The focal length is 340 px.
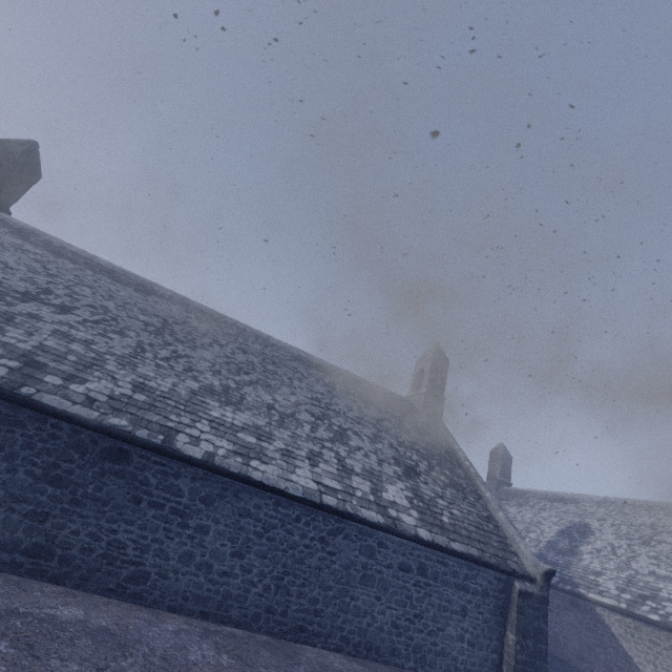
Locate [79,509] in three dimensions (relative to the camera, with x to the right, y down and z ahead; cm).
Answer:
(-530, 359, 693)

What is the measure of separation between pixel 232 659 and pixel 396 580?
4541mm

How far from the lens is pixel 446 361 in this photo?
19.3 metres

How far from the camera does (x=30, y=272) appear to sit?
11359mm

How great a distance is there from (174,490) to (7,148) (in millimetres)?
17424

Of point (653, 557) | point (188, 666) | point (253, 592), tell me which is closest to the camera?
point (188, 666)

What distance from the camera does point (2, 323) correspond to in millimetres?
8500

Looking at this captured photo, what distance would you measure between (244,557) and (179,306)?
10696 mm

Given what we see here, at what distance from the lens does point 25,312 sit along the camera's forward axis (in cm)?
932

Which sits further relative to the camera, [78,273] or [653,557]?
[653,557]

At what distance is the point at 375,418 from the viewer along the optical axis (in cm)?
1434

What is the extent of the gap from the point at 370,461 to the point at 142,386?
24.1 ft

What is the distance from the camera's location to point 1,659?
165 inches

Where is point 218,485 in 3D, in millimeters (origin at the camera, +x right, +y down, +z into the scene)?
(-2796, 3573, 8023)

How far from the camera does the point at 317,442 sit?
10.8 metres

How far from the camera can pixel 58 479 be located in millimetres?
6961

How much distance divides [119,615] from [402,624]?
659cm

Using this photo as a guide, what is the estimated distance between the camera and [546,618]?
9836mm

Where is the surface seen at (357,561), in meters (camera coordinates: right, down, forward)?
(0.56, 5.82, 8.68)

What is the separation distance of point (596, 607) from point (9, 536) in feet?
73.9

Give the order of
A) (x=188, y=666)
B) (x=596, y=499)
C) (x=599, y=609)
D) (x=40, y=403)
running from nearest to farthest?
(x=188, y=666) → (x=40, y=403) → (x=599, y=609) → (x=596, y=499)

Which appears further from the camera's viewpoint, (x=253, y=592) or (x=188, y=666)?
(x=253, y=592)

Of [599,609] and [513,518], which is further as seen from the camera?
[513,518]
